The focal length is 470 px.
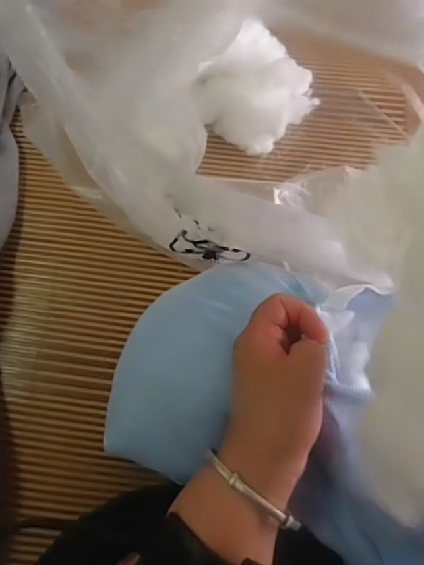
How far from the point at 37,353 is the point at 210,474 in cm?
23.0

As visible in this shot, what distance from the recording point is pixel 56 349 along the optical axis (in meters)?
0.451

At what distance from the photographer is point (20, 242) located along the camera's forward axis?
47.3cm

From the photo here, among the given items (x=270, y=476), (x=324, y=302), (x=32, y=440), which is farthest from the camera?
(x=32, y=440)

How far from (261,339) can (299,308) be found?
1.45 inches

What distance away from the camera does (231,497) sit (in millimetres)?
281

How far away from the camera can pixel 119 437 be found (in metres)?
0.386

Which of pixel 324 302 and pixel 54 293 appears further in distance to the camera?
pixel 54 293

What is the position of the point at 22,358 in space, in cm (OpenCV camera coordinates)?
(-17.8, 6.9, 44.6)

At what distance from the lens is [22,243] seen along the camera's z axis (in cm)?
47.4

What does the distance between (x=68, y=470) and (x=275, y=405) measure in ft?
0.805

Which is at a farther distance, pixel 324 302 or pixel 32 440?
pixel 32 440

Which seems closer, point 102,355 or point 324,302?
point 324,302

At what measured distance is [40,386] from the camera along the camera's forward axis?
0.442m

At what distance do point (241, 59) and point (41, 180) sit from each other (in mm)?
248

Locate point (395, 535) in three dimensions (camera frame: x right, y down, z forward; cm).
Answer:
(12.7, 17.2, 36.1)

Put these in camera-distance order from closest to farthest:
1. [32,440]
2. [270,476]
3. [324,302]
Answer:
[270,476] → [324,302] → [32,440]

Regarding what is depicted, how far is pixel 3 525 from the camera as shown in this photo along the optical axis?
0.416 metres

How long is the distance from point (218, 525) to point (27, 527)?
22.3 centimetres

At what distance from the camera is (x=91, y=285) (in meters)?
0.473

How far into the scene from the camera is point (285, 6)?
329mm

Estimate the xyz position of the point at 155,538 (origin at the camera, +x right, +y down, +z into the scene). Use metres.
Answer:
(-0.032, 0.142, 0.287)

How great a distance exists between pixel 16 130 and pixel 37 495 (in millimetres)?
364
